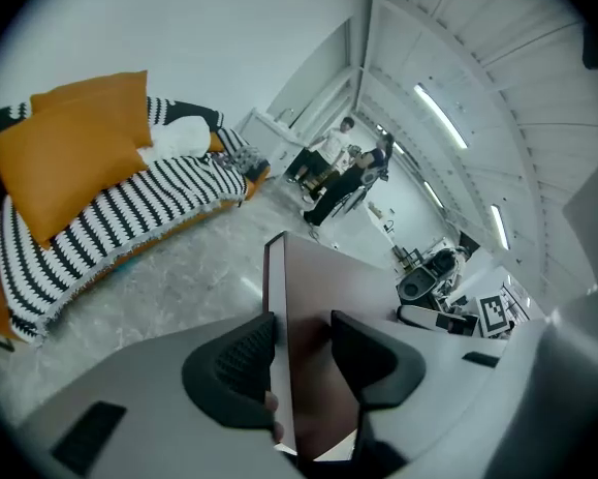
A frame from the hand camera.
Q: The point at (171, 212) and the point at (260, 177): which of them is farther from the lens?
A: the point at (260, 177)
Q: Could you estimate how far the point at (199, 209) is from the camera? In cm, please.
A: 75.6 centimetres from the camera.
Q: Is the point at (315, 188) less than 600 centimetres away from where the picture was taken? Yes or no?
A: yes
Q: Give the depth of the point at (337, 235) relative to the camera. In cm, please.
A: Around 292.6 centimetres.
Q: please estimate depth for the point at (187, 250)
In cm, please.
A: Maybe 90.1 centimetres.
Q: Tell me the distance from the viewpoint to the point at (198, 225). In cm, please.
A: About 107.7 centimetres.
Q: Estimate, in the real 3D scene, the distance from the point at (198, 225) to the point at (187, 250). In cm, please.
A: I get 25.7 centimetres.
